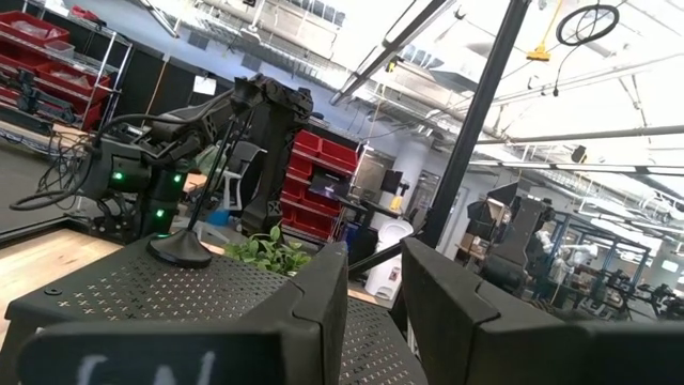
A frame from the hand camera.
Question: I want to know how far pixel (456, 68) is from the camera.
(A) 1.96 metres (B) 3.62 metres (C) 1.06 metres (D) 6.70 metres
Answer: B

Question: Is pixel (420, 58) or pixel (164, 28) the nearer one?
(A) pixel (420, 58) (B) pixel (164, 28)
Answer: A

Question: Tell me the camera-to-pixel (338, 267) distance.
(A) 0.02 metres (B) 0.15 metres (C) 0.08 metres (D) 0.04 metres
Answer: C

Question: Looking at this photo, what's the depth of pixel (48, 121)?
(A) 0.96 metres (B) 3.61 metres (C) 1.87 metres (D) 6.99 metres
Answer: C

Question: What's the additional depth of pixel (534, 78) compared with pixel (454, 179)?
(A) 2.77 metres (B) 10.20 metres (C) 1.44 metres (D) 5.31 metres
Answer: A

